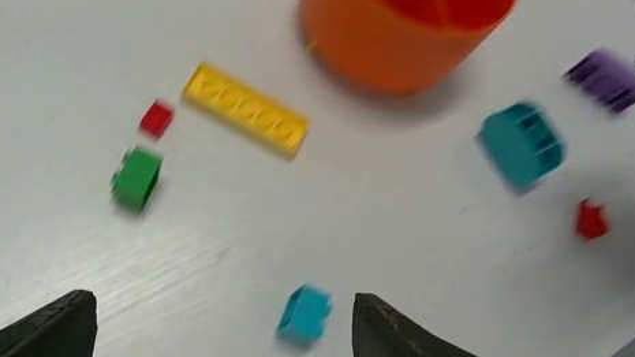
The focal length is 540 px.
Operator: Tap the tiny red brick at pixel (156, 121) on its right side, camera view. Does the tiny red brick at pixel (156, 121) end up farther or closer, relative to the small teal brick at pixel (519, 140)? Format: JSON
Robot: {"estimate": "farther"}
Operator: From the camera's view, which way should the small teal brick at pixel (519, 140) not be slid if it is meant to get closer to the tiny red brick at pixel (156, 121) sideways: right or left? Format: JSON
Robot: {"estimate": "right"}
